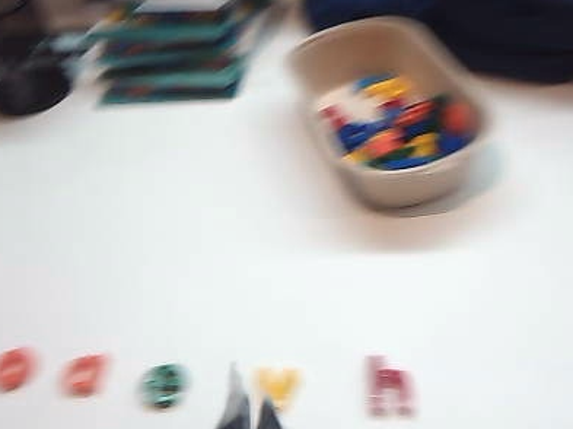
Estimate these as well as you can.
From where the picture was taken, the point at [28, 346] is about 416 mm away.
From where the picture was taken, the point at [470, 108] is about 443 mm away.
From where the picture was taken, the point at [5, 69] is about 572 mm away.
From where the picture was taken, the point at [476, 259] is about 403 mm away.
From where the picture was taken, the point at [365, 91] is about 530 mm away.
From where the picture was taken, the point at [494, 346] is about 360 mm away.
